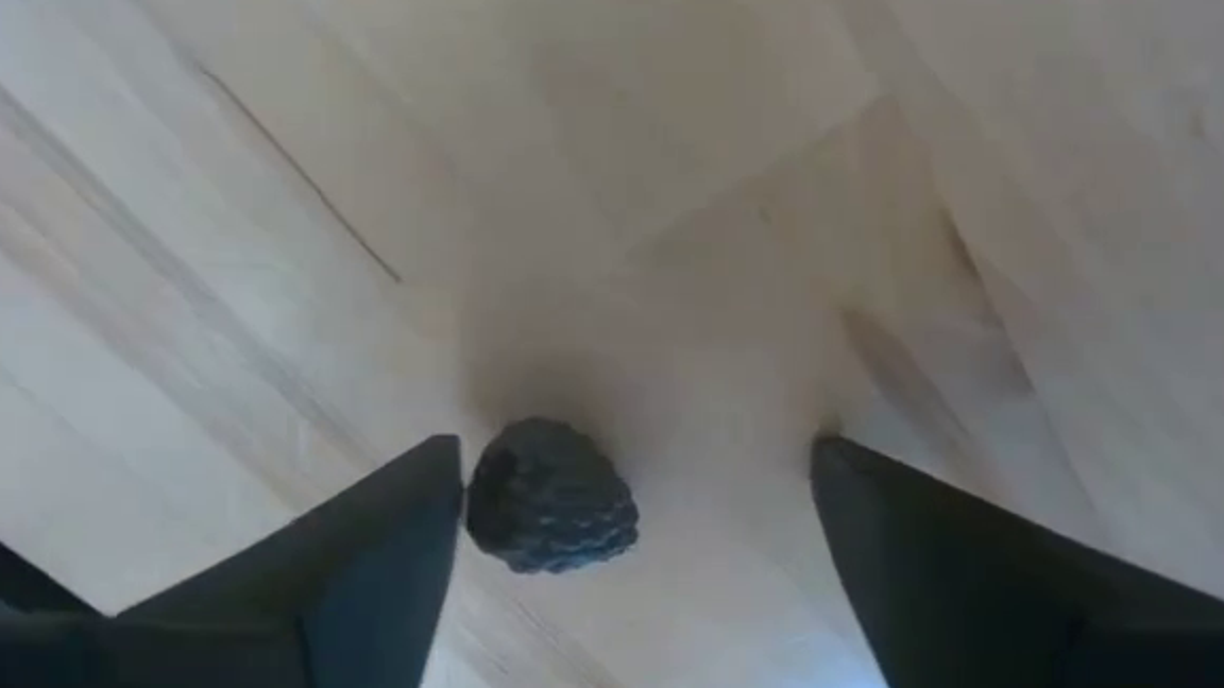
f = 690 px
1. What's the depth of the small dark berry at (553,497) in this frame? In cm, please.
~9.6 cm
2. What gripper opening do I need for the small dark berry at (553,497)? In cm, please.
~2.4 cm
